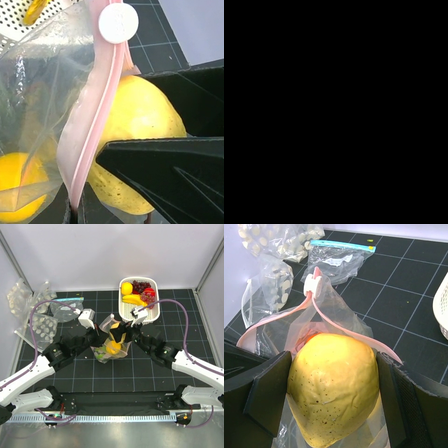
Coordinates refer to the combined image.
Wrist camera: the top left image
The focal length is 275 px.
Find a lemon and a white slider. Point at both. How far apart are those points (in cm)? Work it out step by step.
Lemon: at (12, 183), depth ≈ 26.5 cm
White slider: at (117, 22), depth ≈ 11.3 cm
Gap in the image plane ≈ 11.7 cm
Depth gap = 26.5 - 11.3 = 15.2 cm
Straight-line distance = √(gap in the image plane² + depth gap²) = √(11.7² + 15.2²) = 19.2 cm
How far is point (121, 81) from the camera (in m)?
0.149
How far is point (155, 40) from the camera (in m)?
0.645
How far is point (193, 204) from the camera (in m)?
0.129
